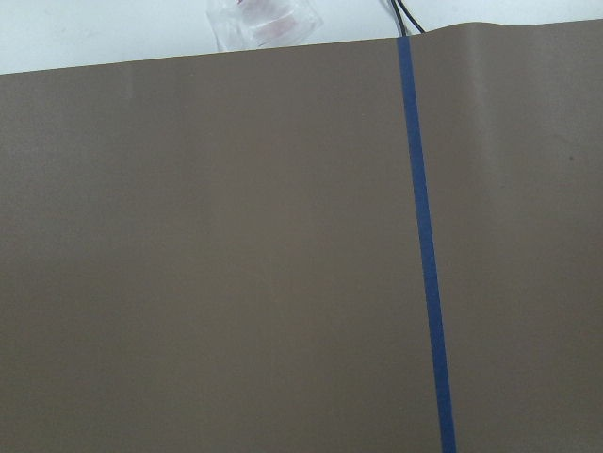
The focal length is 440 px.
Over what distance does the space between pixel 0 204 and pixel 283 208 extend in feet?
0.773

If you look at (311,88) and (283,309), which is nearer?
(283,309)

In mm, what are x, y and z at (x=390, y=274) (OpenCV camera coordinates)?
(69, 35, 337)

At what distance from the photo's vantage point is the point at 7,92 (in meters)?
0.374

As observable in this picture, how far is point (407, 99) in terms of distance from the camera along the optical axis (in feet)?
1.163

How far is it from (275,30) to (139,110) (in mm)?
192

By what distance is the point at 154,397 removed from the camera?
334 mm

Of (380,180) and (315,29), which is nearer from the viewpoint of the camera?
(380,180)

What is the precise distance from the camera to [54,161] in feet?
1.195

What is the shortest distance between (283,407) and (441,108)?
10.41 inches

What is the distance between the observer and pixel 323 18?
481 mm

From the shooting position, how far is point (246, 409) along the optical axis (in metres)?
0.330

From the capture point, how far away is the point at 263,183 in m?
0.352

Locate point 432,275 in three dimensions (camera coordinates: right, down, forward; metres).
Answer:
(0.101, 0.036, 0.335)

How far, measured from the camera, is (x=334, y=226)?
1.130 feet

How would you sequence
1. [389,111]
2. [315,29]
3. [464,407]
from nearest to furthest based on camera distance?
[464,407] < [389,111] < [315,29]

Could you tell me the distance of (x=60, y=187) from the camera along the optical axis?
361 mm

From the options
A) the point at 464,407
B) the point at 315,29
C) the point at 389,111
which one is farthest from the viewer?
the point at 315,29

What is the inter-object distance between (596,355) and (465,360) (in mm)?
96

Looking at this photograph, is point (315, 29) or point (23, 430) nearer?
point (23, 430)

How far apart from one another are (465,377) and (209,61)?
323 millimetres

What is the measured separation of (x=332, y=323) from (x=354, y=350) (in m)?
0.026

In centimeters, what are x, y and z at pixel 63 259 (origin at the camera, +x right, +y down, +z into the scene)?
(-19.2, 2.5, 35.3)
